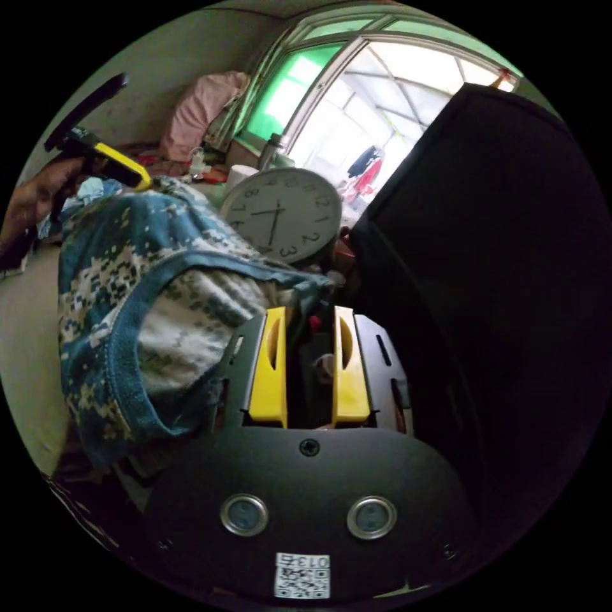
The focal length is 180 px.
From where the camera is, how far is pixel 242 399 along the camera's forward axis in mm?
63

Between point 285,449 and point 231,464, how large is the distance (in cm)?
1.7

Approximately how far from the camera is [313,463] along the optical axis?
4.0cm

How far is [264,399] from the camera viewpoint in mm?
64

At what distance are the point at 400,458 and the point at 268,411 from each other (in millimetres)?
49

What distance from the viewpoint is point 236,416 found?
0.057 metres

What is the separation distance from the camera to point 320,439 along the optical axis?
46mm

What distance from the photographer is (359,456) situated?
0.041m

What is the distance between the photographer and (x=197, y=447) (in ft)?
0.134

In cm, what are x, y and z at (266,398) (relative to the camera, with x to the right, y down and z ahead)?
(-1.6, 3.5, 6.4)

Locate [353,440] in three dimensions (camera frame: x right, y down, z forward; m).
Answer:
(0.014, 0.040, 0.045)

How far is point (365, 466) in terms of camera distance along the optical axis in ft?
0.124

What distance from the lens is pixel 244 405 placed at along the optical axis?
0.200 ft

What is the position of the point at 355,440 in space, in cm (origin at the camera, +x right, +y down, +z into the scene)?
(1.5, 4.0, 4.5)
